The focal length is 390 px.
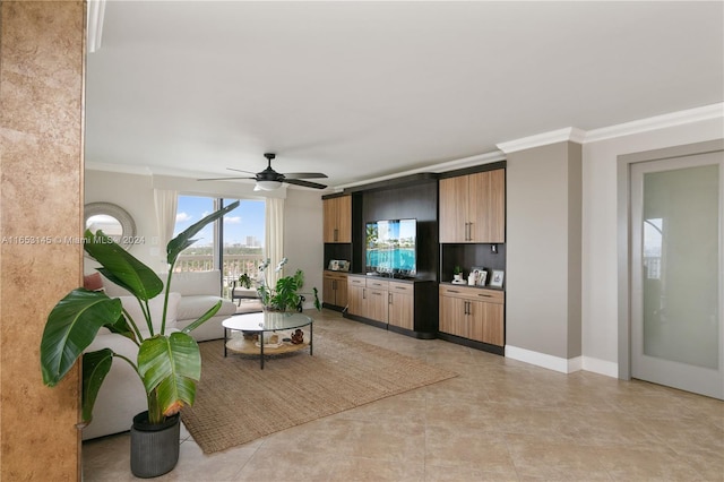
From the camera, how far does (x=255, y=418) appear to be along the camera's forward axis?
3023 mm

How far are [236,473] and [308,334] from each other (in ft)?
10.6

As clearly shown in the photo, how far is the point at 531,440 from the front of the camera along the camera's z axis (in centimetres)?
271

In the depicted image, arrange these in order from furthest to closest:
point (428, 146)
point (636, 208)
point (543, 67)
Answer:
point (428, 146), point (636, 208), point (543, 67)

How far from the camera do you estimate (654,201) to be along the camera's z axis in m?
3.88

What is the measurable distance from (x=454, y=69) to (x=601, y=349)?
10.9 feet

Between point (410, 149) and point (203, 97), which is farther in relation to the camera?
point (410, 149)

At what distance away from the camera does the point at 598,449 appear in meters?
2.60

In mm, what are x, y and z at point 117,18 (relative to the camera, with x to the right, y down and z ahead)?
(-1312, -1191, 2109)

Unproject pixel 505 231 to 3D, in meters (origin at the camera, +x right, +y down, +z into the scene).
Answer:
(1.75, -0.12, 4.80)

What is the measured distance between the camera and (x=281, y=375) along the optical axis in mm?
4008

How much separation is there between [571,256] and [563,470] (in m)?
2.38

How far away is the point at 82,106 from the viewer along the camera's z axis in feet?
6.17

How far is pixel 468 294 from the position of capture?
17.0 feet

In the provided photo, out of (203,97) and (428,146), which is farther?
(428,146)

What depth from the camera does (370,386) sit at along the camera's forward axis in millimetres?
3707

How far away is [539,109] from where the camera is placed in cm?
348

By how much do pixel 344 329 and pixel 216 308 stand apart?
3.94m

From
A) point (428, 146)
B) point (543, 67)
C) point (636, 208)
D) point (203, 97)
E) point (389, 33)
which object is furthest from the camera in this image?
point (428, 146)

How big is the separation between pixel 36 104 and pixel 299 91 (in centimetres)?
174

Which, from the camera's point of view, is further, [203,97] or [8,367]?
[203,97]

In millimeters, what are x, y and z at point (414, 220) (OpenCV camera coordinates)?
(792, -315, 5930)

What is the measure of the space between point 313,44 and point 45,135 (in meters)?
1.46
